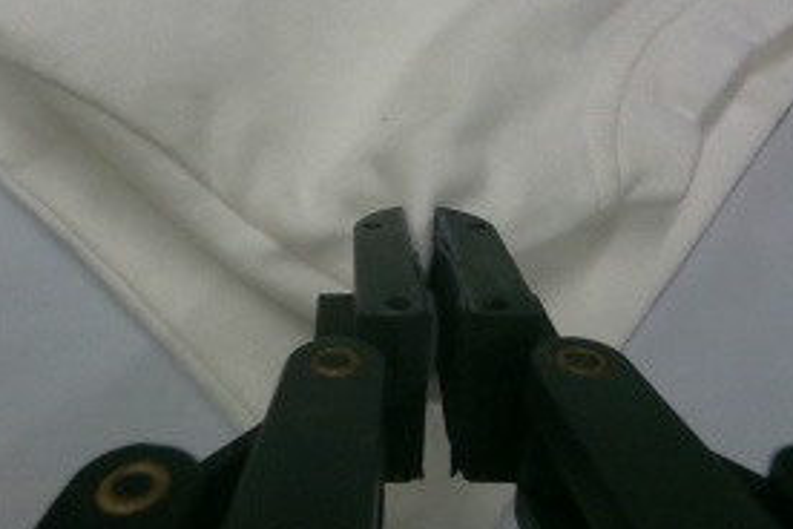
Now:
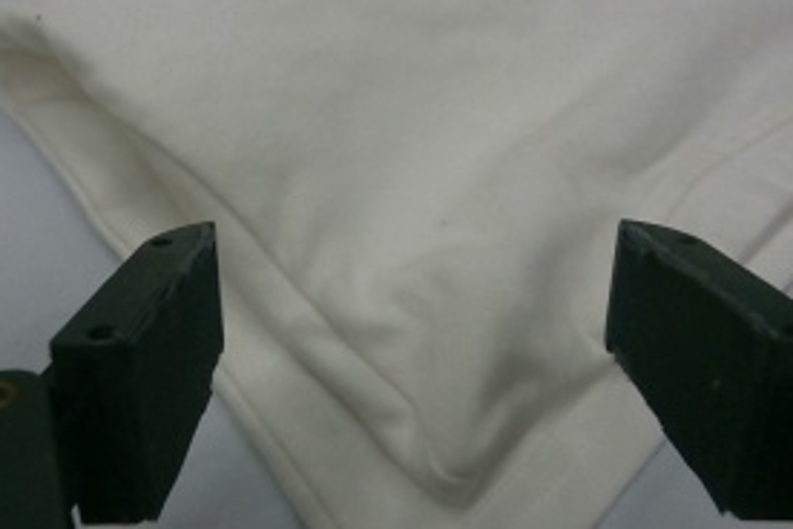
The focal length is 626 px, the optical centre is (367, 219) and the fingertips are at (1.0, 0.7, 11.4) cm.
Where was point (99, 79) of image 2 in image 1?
out of view
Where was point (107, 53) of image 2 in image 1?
out of view
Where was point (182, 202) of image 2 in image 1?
[98, 143]
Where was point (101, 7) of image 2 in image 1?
out of view
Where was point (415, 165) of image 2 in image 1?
[349, 69]
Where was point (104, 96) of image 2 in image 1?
out of view
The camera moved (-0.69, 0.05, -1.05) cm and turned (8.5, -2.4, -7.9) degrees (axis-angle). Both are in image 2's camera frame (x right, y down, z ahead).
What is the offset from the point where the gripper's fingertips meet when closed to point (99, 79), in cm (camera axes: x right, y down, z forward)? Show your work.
Match in image 1: out of view, so can't triangulate
Depth: about 13.3 cm
Right of the camera = (x - centre x) * depth / focal length = (99 - 367) * 13.3 / 626 = -5.7 cm
Down from the camera = (y - centre y) * depth / focal length = (79 - 219) * 13.3 / 626 = -3.0 cm
From the fingertips = (right, down, depth) - fingertips = (-5.7, -3.0, 13.3) - (1.0, 0.7, 11.4) = (-6.7, -3.7, 1.9) cm
Would closing now pinch that exact spot? no
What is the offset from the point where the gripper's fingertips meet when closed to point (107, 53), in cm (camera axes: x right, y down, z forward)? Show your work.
Match in image 1: out of view, so can't triangulate
Depth: about 13.5 cm
Right of the camera = (x - centre x) * depth / focal length = (107 - 367) * 13.5 / 626 = -5.6 cm
Down from the camera = (y - centre y) * depth / focal length = (53 - 219) * 13.5 / 626 = -3.6 cm
From the fingertips = (right, down, depth) - fingertips = (-5.6, -3.6, 13.5) - (1.0, 0.7, 11.4) = (-6.6, -4.3, 2.1) cm
Would closing now pinch that exact spot? no
